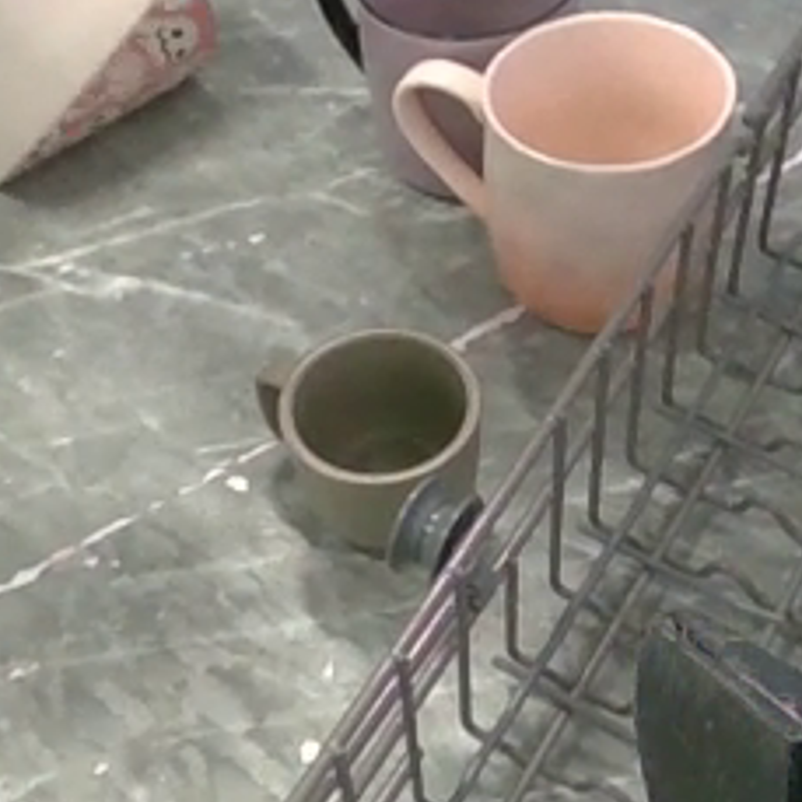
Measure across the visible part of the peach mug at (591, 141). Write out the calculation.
Actual span ≈ 10.3 cm
Opposite edges: (479, 216), (724, 53)
Span in the image = √((724 - 479)² + (216 - 53)²) = 294 px
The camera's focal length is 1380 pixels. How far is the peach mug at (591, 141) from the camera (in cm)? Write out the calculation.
Depth = focal length × actual span / span in the image = 1380 × 10.3 / 294 = 48.3 cm
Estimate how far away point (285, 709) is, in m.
0.451
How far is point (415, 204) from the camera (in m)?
0.587
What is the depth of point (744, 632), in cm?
44.6
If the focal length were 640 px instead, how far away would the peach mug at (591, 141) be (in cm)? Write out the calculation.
Depth = focal length × actual span / span in the image = 640 × 10.3 / 294 = 22.4 cm
